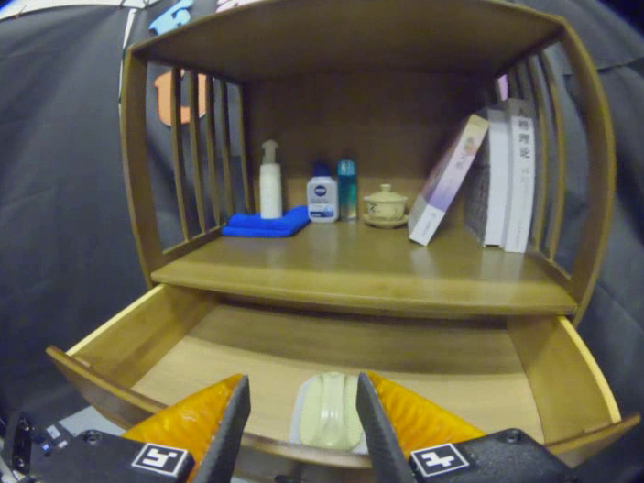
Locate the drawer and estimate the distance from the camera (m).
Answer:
(543, 376), 0.220 m

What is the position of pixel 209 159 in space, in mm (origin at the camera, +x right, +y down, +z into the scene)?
(-204, -177, 495)

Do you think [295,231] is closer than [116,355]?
No

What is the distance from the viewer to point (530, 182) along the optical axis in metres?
0.348

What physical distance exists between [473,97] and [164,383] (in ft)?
2.493

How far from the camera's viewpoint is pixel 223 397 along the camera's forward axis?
10.7cm

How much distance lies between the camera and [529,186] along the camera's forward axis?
350 mm

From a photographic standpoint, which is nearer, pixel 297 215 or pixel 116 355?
pixel 116 355

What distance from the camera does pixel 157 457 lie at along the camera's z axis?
1.95 inches

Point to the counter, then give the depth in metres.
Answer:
(356, 279), 0.329 metres

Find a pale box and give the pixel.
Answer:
[327,408]

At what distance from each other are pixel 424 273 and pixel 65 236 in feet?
3.950

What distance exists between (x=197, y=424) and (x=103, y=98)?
4.740ft

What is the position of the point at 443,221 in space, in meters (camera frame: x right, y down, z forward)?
(0.245, -0.049, 0.559)

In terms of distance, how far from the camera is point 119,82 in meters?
0.910

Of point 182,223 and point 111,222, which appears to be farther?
point 111,222

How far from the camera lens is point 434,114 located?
1.663 feet

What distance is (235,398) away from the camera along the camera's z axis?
0.347 feet

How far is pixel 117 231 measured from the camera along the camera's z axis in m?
1.026

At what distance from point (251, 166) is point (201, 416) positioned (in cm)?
62.8
